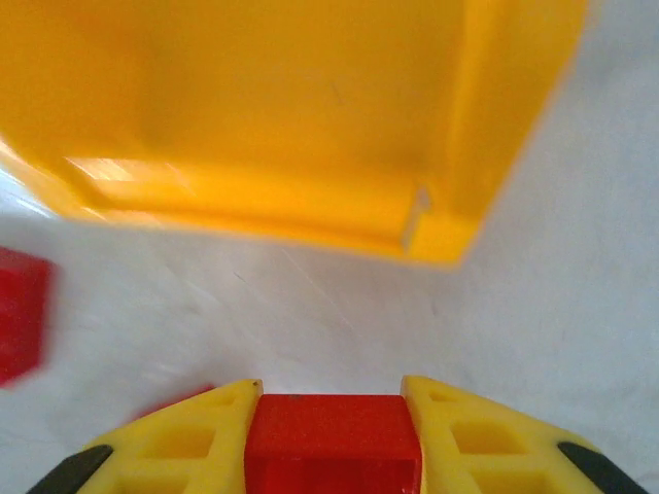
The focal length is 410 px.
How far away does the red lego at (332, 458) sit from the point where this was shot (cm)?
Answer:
6.4cm
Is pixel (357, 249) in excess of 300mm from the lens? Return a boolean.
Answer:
false
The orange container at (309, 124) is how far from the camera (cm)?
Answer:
13.6cm
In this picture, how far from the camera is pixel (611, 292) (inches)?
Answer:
5.2in
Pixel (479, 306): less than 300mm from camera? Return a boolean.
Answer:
true
